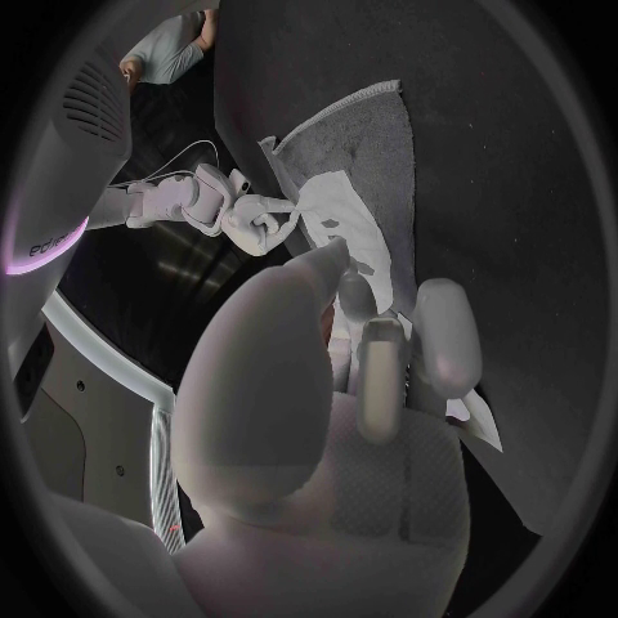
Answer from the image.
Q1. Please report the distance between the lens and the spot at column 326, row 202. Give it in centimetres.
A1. 22.5

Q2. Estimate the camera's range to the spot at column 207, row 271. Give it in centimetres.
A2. 113.9

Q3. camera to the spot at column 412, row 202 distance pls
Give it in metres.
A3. 0.116

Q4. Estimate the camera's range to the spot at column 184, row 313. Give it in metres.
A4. 1.148

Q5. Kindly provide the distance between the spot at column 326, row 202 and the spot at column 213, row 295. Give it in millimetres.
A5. 1279

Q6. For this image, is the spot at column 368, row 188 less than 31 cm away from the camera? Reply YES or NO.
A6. YES

